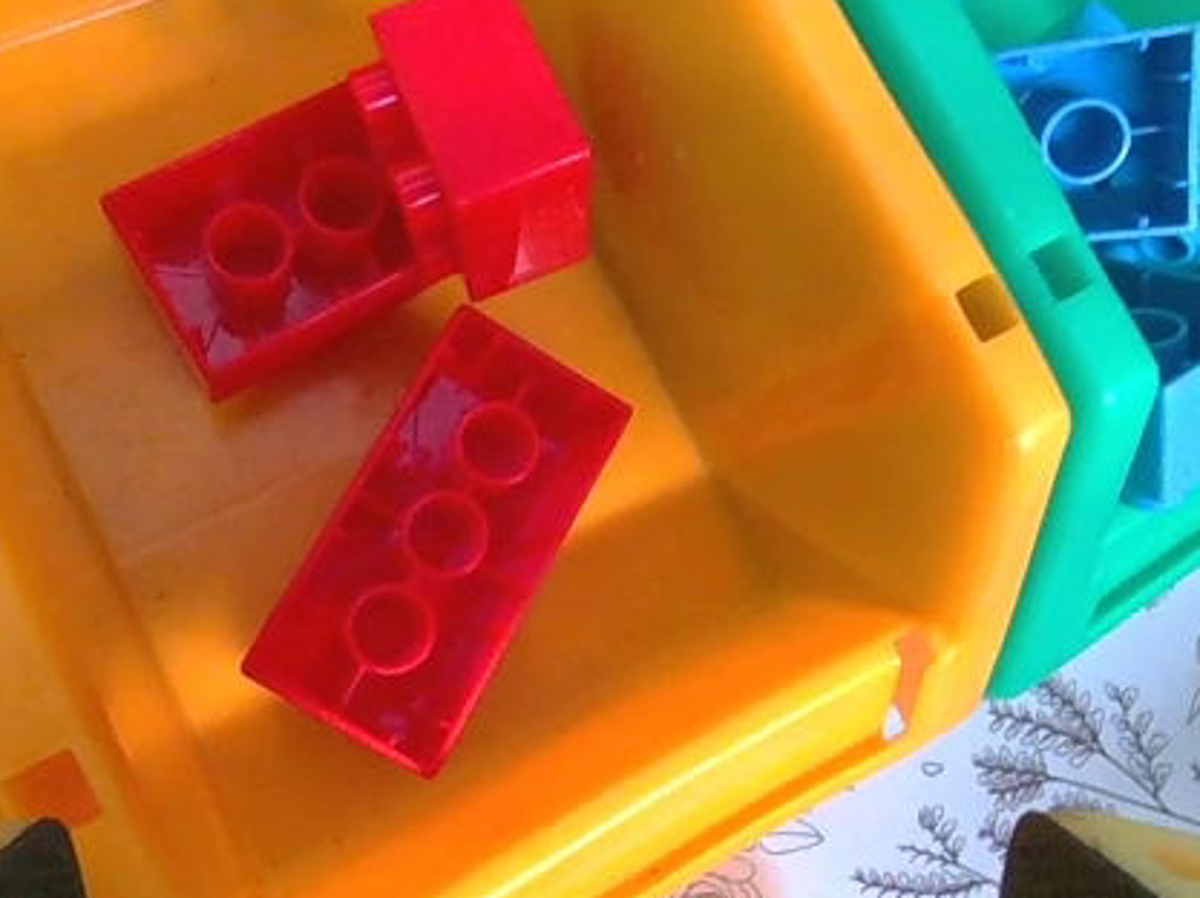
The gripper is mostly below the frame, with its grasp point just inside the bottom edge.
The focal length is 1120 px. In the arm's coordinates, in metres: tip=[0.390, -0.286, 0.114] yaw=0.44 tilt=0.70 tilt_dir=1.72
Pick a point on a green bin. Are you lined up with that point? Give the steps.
Green bin: at (942, 145)
Spot straight below the gripper: (409, 791)
Error right in the picture ≈ 0.053 m
Error up in the picture ≈ 0.078 m
Picture right, in the arm's axes = (cos(yaw), sin(yaw)) = (cos(0.44), sin(0.44)) = (0.905, 0.426)
Picture up, in the arm's axes = (-sin(yaw), cos(yaw)) = (-0.426, 0.905)
Move = error right × picture right + error up × picture up = 0.053 × (0.905, 0.426) + 0.078 × (-0.426, 0.905) = (0.015, 0.093) m
Target = tip + move = (0.390, -0.286) + (0.015, 0.093) = (0.405, -0.193) m
Distance to move = √(0.015² + 0.093²) = 0.094 m
Lined up (within 0.02 m)? 0.094 ≥ 0.02, so no
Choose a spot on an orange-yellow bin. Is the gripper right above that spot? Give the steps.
Orange-yellow bin: at (856, 430)
Spot straight below the gripper: (409, 791)
Error right in the picture ≈ 0.057 m
Error up in the picture ≈ 0.050 m
Picture right, in the arm's axes = (cos(yaw), sin(yaw)) = (cos(0.44), sin(0.44)) = (0.905, 0.426)
Picture up, in the arm's axes = (-sin(yaw), cos(yaw)) = (-0.426, 0.905)
Move = error right × picture right + error up × picture up = 0.057 × (0.905, 0.426) + 0.050 × (-0.426, 0.905) = (0.030, 0.070) m
Target = tip + move = (0.390, -0.286) + (0.030, 0.070) = (0.420, -0.216) m
Distance to move = √(0.030² + 0.070²) = 0.076 m
Lined up (within 0.02 m)? 0.076 ≥ 0.02, so no
